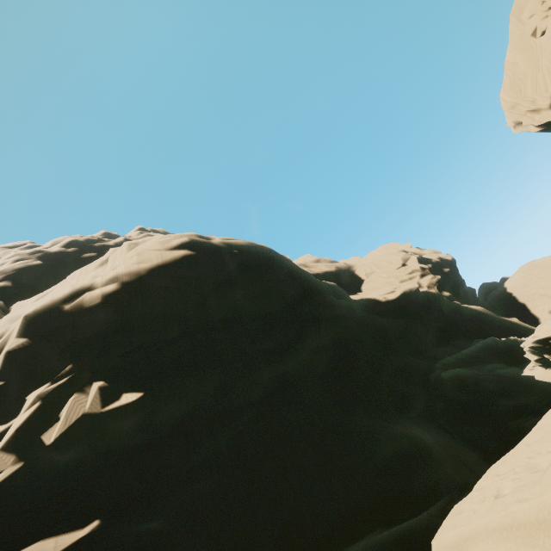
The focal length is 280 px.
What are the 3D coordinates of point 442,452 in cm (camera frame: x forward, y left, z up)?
(2062, -1247, -1325)

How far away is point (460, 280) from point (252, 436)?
2349 inches

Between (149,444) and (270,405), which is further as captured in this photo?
(270,405)

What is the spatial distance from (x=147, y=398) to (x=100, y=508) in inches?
223

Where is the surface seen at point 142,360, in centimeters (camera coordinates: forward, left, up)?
(1989, 960, -612)

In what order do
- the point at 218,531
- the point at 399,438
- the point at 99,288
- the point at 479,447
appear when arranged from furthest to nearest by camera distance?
the point at 479,447 → the point at 99,288 → the point at 399,438 → the point at 218,531

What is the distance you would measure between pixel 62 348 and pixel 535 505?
2512 centimetres

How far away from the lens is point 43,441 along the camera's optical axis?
16.1 metres

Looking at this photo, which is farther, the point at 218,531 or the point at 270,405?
the point at 270,405

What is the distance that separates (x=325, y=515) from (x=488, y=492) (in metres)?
13.4

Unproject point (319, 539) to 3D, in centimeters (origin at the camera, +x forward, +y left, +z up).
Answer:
(1466, -236, -1404)

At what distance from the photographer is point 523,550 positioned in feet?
12.0

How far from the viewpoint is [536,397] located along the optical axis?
2117 cm

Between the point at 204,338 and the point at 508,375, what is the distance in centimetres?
2594

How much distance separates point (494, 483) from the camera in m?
5.96

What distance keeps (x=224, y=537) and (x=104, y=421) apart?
376 inches

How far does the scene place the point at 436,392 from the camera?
2783cm

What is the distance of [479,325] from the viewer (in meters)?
42.7

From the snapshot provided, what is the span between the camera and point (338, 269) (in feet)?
222

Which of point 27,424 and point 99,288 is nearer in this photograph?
point 27,424

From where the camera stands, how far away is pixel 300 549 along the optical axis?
566 inches

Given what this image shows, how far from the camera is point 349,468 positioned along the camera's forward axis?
18.6m

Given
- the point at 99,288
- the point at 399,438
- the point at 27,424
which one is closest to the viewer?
the point at 27,424
